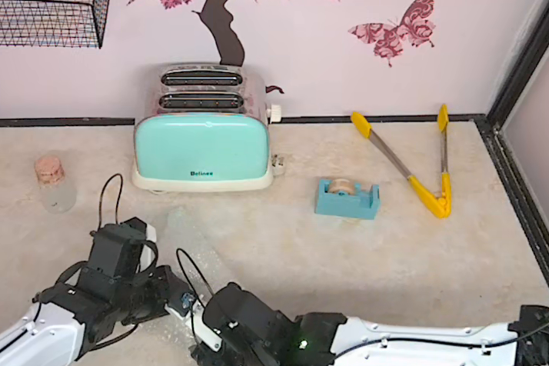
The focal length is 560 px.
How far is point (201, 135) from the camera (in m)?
1.009
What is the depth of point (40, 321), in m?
0.581
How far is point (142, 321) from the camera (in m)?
0.799
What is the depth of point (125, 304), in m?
0.724
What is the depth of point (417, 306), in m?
0.966
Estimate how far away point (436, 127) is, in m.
1.227
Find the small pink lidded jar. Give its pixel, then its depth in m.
(58, 195), 1.068 m
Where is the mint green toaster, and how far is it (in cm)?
(208, 129), 99.1 cm
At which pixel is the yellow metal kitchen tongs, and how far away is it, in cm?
(441, 204), 106.2 cm
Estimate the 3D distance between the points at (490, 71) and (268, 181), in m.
0.564
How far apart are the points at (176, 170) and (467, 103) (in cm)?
68.8
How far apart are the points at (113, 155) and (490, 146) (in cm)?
81.8
